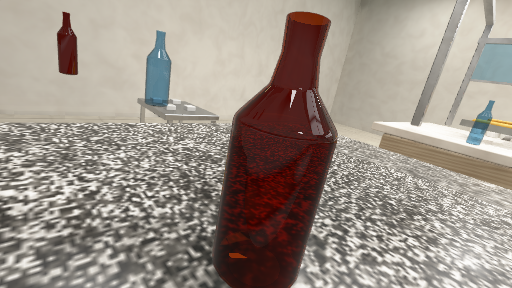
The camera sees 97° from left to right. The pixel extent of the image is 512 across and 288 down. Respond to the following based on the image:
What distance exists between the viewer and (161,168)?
1.037 ft

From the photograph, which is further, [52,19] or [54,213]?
[52,19]

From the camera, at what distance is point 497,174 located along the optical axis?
1.28 meters

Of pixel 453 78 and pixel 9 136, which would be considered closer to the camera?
pixel 9 136

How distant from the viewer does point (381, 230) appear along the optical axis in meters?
0.27

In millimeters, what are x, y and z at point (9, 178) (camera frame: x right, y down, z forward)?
(-250, 35, 232)

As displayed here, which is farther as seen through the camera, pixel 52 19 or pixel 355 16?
pixel 355 16

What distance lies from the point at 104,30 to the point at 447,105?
8147 mm

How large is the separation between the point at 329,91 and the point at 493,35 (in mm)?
4230

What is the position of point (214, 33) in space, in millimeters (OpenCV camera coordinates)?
(-849, -2260, 4682)

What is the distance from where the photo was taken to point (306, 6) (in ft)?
20.26

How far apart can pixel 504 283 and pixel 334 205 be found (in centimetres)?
16.6

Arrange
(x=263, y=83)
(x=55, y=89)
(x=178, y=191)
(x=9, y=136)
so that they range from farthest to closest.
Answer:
1. (x=263, y=83)
2. (x=55, y=89)
3. (x=9, y=136)
4. (x=178, y=191)

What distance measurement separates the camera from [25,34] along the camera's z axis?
116.86 inches

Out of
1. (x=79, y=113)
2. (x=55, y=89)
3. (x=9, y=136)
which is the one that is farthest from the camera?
(x=79, y=113)

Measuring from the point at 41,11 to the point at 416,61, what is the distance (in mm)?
8487

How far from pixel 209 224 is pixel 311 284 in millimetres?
103

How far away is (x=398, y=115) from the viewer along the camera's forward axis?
23.634 ft

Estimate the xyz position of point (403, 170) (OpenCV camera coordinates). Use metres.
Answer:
(0.344, 0.062, 0.534)

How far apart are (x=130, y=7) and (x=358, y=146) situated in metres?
4.29

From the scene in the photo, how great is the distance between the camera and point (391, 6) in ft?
23.50

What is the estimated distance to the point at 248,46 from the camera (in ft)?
17.52

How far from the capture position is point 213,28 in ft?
15.20
